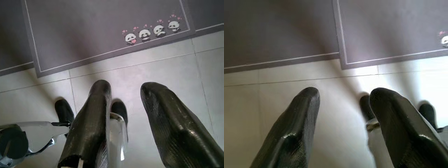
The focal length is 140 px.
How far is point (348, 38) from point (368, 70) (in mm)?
175

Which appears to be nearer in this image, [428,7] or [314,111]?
[314,111]

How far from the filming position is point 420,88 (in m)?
0.637

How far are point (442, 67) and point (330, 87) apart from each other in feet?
1.687

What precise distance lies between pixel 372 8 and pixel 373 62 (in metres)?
0.245

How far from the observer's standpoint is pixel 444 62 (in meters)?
0.629

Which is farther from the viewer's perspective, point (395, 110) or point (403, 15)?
point (403, 15)

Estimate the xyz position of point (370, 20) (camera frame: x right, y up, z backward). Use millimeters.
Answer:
(159, 282, -647)

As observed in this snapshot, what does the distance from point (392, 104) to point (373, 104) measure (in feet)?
0.094

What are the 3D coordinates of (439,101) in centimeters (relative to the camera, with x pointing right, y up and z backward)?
(46.6, -8.6, -63.0)

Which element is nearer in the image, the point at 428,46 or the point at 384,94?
the point at 384,94

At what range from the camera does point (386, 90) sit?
0.088 metres

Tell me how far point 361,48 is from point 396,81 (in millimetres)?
218

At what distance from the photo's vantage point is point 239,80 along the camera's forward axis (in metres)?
0.775

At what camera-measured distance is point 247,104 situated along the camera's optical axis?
2.529ft

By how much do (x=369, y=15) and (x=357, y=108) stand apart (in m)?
0.433

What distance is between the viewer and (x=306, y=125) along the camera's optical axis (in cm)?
6.5

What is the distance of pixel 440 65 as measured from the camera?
630 mm

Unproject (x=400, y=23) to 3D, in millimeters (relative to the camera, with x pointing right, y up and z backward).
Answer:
(290, 265, -637)

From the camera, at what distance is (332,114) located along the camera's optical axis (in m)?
0.662

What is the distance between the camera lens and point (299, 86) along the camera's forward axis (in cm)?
68.4
